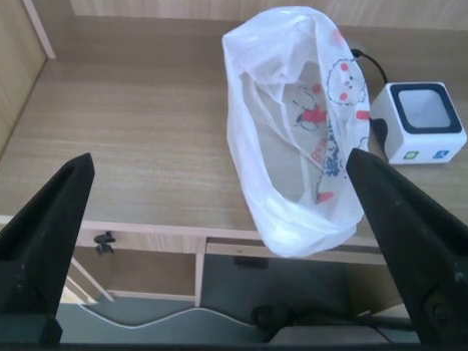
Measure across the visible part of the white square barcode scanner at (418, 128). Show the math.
Actual size ~ 11.9 cm
Edge pixels: (417, 83), (419, 163)
Size in pixels = sqrt((419 - 417)**2 + (163 - 83)**2) = 80 px
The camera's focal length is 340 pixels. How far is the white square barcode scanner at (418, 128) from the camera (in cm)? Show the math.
Depth = focal length * actual size / size in pixels = 340 * 11.9 / 80 = 50.6 cm
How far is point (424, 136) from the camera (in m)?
0.461
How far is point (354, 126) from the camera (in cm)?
44.8
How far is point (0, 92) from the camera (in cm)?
50.1
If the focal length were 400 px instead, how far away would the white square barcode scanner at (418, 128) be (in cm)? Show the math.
Depth = focal length * actual size / size in pixels = 400 * 11.9 / 80 = 59.5 cm
